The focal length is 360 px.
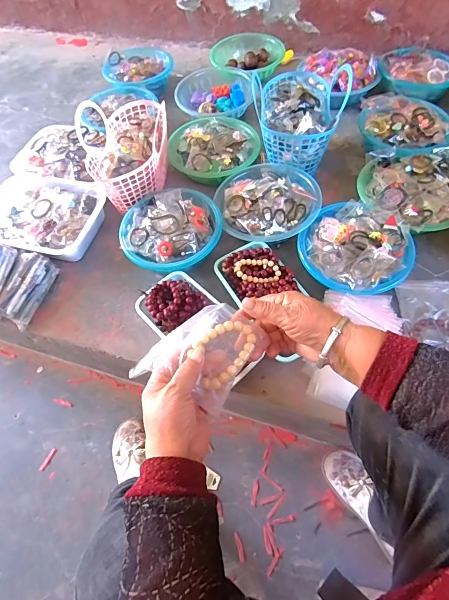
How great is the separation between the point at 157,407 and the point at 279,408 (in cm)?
38.2

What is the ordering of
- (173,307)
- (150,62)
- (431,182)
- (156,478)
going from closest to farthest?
(156,478)
(173,307)
(431,182)
(150,62)

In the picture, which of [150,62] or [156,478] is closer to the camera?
[156,478]

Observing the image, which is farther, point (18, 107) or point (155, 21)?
point (155, 21)

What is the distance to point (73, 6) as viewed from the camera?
1.350 m

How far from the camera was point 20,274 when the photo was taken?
772 mm

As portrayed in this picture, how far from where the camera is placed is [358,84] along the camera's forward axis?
104.3cm

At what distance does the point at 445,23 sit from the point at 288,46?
1.577 feet

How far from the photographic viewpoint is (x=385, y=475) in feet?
1.383

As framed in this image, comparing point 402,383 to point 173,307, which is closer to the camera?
point 402,383

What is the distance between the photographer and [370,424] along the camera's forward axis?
16.70 inches

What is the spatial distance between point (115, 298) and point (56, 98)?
866 millimetres

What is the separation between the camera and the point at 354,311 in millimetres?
681

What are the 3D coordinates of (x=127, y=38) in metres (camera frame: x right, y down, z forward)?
(-0.377, -1.019, 1.394)

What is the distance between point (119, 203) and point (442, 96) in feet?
3.173

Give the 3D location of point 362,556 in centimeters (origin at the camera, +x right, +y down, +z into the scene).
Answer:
(26.4, 49.1, 68.4)

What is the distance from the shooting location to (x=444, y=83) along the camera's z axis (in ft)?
3.305

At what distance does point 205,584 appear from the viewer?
278mm

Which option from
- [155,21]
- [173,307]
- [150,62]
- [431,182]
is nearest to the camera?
[173,307]

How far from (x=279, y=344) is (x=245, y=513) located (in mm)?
488

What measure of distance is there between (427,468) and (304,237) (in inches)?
19.03

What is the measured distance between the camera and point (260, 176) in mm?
880

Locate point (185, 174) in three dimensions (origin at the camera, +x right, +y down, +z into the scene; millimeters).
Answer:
(-103, -331, 948)
